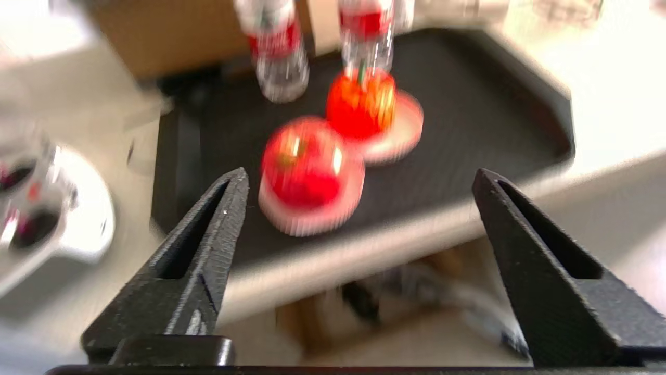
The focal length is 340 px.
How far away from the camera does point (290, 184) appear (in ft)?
0.903

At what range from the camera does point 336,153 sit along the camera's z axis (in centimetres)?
28.4

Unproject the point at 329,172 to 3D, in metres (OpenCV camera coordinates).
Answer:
(-0.004, -0.014, 0.275)

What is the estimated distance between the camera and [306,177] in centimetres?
27.2

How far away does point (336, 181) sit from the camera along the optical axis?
11.08 inches

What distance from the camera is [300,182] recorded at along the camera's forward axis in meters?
0.273

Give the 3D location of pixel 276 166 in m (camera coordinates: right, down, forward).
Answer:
(-0.048, -0.018, 0.278)

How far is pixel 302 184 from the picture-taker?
274mm

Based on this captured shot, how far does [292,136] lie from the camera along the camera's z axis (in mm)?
282

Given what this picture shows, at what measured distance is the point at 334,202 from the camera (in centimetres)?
29.4

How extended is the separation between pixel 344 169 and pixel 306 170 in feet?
0.120

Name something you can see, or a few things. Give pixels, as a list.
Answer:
- black tray (484, 120)
